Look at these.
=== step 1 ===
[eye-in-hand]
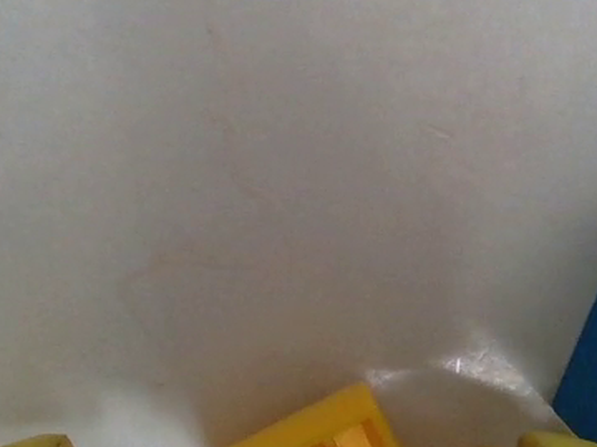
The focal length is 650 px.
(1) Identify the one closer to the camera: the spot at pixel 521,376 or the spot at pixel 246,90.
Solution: spot at pixel 246,90
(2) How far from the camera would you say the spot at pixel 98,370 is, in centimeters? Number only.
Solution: 10.1
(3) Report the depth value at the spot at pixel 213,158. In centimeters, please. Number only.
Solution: 9.4
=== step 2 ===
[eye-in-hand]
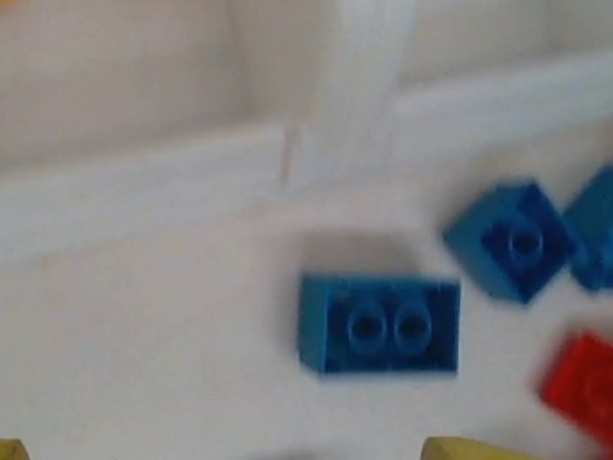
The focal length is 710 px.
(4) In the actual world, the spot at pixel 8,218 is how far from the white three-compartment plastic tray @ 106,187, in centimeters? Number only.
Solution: 2.6
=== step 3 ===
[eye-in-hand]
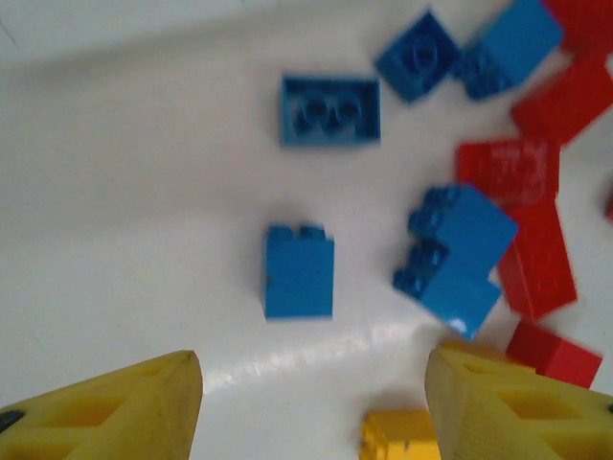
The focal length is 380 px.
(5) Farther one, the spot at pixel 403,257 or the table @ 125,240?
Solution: spot at pixel 403,257
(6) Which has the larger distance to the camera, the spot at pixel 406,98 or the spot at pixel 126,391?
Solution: spot at pixel 406,98
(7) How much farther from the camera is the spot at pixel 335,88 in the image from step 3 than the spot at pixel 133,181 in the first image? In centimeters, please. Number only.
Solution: 9.0
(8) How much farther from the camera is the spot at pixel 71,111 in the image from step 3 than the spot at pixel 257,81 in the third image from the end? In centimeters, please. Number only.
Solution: 8.6
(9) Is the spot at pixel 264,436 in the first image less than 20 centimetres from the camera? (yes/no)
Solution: Yes.
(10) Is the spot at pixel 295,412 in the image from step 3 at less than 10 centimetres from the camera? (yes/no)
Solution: No.
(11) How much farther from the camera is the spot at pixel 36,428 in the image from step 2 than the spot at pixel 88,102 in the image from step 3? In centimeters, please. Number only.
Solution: 3.3
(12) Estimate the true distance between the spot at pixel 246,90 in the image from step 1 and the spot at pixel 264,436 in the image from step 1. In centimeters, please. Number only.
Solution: 5.0
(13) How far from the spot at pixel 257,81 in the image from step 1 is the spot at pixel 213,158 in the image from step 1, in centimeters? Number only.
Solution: 1.3
